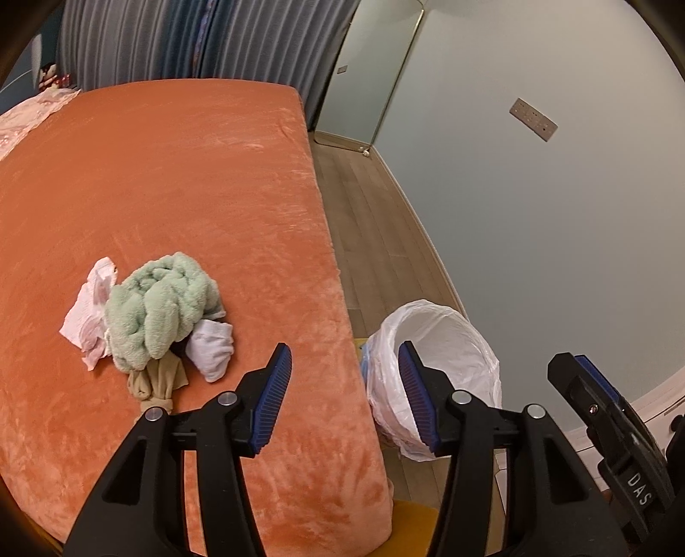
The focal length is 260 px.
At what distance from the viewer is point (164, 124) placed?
576mm

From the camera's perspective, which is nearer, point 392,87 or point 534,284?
point 534,284

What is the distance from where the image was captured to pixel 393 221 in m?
1.494

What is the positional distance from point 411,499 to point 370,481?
0.638m

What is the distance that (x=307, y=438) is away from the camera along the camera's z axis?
0.898ft

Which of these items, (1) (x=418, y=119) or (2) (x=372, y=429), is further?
(1) (x=418, y=119)

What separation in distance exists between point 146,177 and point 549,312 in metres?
1.282

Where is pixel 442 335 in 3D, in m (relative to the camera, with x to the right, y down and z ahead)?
(0.190, 0.110, 0.474)

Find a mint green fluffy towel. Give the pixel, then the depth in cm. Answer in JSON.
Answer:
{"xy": [162, 300], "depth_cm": 21.9}

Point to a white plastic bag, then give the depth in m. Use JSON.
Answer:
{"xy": [445, 338], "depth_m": 0.476}

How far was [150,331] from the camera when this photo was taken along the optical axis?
20.4 centimetres

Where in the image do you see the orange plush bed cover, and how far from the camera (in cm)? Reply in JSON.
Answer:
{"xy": [171, 171], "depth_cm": 46.9}

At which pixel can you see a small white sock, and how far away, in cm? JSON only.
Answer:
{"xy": [212, 347], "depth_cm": 26.6}

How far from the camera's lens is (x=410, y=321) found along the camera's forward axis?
424 mm

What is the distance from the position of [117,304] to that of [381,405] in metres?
0.339

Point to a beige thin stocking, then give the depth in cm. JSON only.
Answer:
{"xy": [156, 385], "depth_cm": 21.8}

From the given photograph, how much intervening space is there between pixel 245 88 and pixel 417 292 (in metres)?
1.277

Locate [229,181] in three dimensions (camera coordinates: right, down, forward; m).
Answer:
(-0.247, -0.210, 0.504)

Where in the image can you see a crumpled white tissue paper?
(87, 317)

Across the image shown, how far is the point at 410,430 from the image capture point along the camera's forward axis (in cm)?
28.3

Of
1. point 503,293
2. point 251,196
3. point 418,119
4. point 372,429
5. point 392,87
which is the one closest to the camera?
point 372,429

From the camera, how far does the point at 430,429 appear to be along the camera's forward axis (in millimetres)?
71

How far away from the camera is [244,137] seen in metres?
0.637
